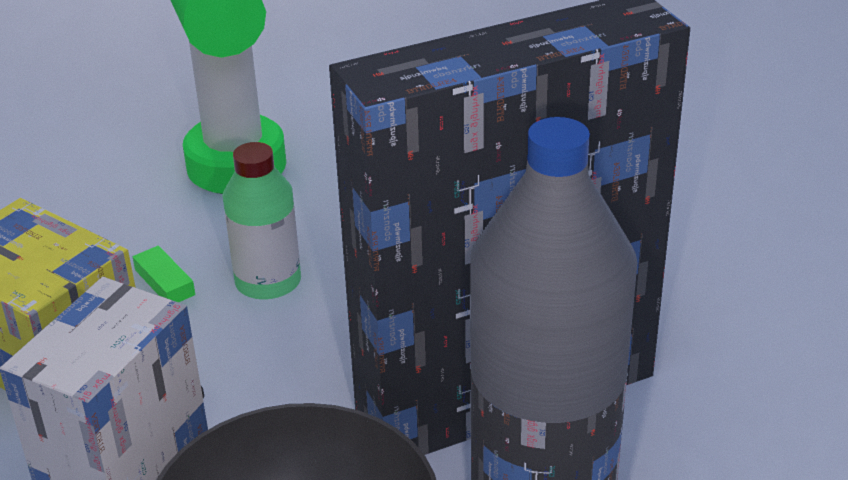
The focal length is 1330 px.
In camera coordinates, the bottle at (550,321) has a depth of 67 centimeters.
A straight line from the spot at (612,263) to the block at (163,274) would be 49 centimeters long.
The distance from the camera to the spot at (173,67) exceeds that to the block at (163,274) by 30 centimeters.
